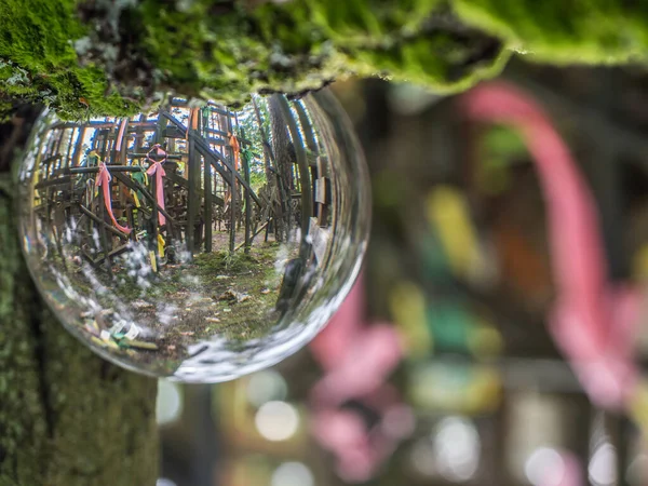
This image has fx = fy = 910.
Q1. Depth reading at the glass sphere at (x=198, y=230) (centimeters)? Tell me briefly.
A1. 20.8 centimetres.

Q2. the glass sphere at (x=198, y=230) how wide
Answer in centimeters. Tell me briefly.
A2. About 8.0 centimetres, judging by the image.

